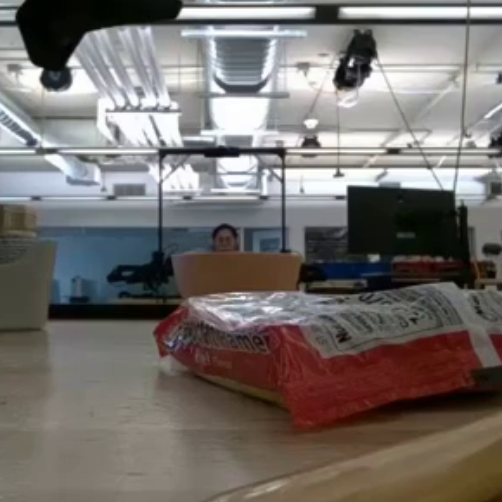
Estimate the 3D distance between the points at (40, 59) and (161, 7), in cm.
9.5
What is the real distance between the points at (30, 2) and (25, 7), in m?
0.017
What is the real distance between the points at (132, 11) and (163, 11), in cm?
1.8
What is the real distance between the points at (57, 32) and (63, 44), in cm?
1.0
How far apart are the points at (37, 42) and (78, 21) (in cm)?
3.9
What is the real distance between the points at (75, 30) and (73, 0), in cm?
1.6
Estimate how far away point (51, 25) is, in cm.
32.9
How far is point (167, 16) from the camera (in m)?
0.320
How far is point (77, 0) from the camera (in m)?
0.325
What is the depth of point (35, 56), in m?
0.362
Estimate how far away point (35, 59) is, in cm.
36.5
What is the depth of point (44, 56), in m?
0.358
